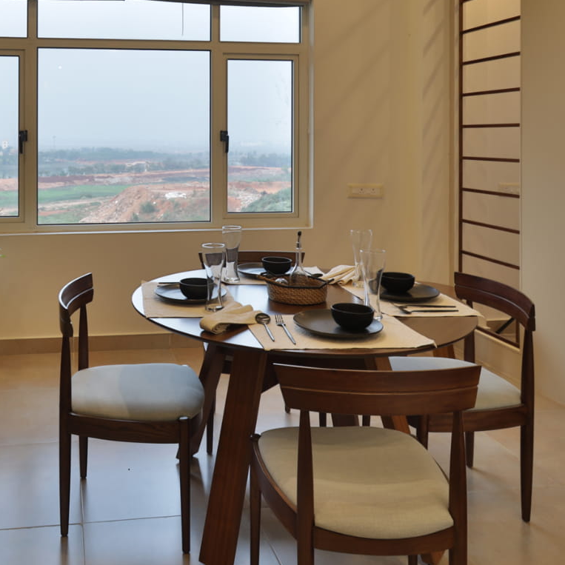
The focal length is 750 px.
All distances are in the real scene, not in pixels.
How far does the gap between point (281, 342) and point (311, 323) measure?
167 millimetres

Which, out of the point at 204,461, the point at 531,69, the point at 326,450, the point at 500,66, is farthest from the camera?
the point at 500,66

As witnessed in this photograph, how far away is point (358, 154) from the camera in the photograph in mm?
4884

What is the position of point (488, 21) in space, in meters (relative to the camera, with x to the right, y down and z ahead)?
(1.23, -1.56, 4.48)

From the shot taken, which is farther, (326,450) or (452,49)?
(452,49)

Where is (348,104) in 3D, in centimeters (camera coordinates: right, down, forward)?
(42, -115, 483)

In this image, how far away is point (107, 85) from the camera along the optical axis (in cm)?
475

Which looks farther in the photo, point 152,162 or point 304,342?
point 152,162

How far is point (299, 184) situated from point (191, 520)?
291 cm

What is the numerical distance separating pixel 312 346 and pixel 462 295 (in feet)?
3.52

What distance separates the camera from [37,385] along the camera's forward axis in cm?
399

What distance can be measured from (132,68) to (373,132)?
1595 millimetres

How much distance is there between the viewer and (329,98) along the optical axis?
189 inches

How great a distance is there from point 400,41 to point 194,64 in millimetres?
1332

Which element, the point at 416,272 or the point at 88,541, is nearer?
the point at 88,541

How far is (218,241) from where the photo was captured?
187 inches

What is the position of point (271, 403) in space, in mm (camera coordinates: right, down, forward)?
(-55, 599, 3709)

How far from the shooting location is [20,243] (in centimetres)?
456

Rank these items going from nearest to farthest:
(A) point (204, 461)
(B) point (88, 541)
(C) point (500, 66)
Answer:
(B) point (88, 541)
(A) point (204, 461)
(C) point (500, 66)

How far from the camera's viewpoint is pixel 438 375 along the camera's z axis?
1.58 metres

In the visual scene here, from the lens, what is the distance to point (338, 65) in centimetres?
479

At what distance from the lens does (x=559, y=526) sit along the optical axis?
250cm

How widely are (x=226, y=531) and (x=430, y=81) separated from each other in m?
3.36
